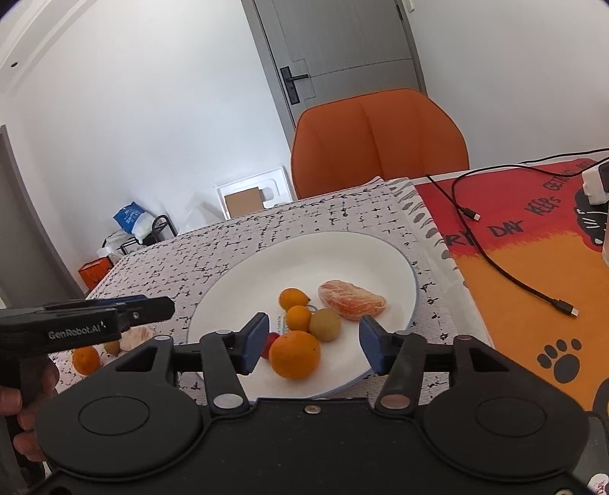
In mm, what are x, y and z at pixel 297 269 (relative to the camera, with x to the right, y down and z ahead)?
(-16, 18, 310)

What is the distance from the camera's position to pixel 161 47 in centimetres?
121.0

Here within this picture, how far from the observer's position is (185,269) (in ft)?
1.348

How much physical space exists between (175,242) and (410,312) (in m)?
0.495

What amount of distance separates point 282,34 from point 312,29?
0.540 ft

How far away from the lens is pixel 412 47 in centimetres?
118.9

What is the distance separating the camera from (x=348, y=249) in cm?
28.6

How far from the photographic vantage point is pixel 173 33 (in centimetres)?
116.9

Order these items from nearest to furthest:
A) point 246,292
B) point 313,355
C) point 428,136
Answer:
point 313,355 < point 246,292 < point 428,136

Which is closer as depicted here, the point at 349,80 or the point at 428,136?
the point at 428,136

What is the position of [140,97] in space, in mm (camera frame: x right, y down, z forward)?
(-1104, -992, 1382)

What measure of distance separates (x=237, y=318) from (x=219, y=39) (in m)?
1.647

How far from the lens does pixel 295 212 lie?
18.52 inches

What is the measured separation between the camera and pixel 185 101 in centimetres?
142.0

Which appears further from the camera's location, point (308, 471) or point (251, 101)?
point (251, 101)

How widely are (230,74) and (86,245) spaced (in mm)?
1947

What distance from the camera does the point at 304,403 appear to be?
0.057 meters

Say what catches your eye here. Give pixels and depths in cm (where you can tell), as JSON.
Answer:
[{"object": "small green fruit", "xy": [112, 347]}, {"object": "small red fruit", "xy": [271, 339]}, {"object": "white plate", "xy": [380, 255], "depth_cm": 25.6}, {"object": "red-orange mat", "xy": [533, 266], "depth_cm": 22.0}, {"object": "green-brown fruit", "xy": [325, 324], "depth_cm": 21.4}]
